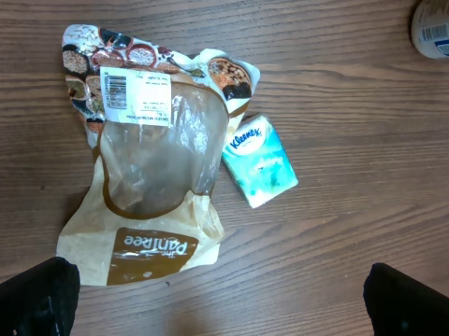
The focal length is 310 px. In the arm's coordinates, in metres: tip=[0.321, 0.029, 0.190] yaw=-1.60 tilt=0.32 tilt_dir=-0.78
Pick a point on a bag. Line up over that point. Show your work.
Bag: at (148, 177)
Going straight down, the gripper lands at: (175, 168)
Offset right in the picture ~ -0.022 m
Offset up in the picture ~ -0.009 m
Picture right, in the arm's axes = (cos(yaw), sin(yaw)) = (cos(-1.60), sin(-1.60)) = (-0.029, -1.000)
Picture up, in the arm's axes = (-sin(yaw), cos(yaw)) = (1.000, -0.029)
Move = offset right * picture right + offset up * picture up = -0.022 * (-0.029, -1.000) + (-0.009) * (1.000, -0.029) = (-0.008, 0.022) m
Goal = tip + move = (0.321, 0.029) + (-0.008, 0.022) = (0.313, 0.051) m
Distance to move = sqrt((-0.008)**2 + 0.022**2) = 0.023 m
Already lined up (within 0.02 m)? 0.023 >= 0.02, so no
